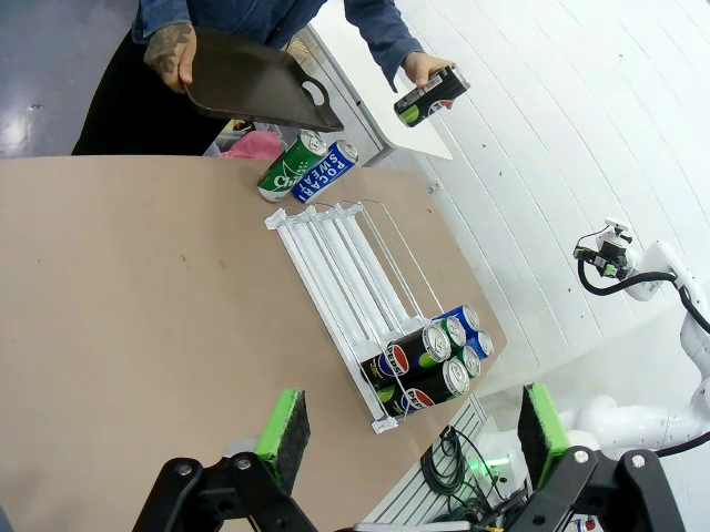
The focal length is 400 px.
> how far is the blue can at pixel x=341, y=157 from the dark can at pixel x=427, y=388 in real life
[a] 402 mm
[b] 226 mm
a
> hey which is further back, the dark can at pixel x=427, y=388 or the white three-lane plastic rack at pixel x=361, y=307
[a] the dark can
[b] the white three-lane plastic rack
b
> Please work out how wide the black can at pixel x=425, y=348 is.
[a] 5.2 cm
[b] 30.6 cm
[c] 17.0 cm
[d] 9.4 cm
a
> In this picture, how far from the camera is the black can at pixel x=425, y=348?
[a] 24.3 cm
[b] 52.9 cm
b
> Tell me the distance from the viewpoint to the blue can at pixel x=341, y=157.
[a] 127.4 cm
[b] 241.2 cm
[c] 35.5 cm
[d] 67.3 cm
d
